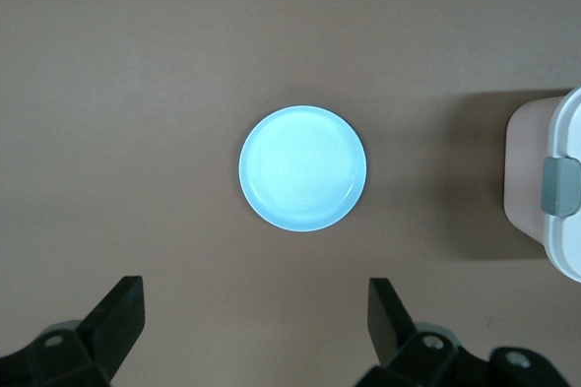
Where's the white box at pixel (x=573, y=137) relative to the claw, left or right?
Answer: right
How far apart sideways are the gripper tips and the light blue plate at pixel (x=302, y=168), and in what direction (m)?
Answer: right: 0.042 m
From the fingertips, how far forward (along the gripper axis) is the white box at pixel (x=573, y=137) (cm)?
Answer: 25.3 cm
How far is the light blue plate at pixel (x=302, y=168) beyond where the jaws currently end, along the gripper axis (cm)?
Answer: 40.8 cm
